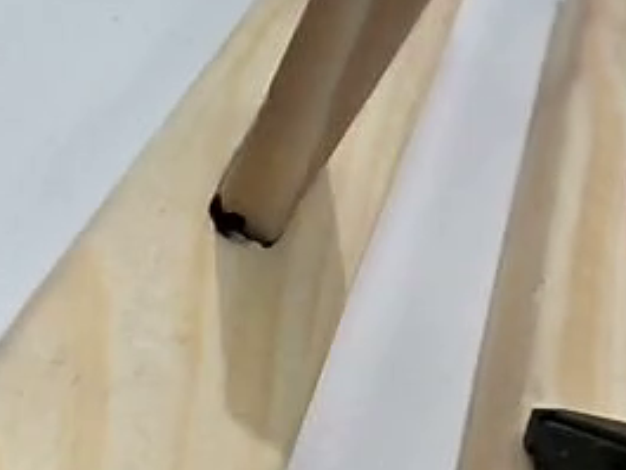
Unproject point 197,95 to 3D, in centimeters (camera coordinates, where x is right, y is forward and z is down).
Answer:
(-1.7, 10.6, -2.0)

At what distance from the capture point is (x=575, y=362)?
116 millimetres

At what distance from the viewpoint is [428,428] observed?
0.395 ft

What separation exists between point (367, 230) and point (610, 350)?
4.2cm

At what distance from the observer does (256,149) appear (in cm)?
9.6

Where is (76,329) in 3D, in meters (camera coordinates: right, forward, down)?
(-0.029, 0.085, 0.011)

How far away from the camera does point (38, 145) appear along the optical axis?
5.46 inches

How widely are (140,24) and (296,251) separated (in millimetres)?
95

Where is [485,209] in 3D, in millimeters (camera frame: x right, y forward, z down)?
(36, 166, -5)

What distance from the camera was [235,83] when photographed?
0.110 metres

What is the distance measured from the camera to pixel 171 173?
0.101 metres

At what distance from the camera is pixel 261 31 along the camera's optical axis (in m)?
0.123

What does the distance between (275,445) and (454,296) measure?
6.9 cm

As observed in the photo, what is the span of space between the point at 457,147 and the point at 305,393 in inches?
3.86

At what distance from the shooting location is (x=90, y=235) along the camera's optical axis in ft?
0.314

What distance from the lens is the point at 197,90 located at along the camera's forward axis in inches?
4.22
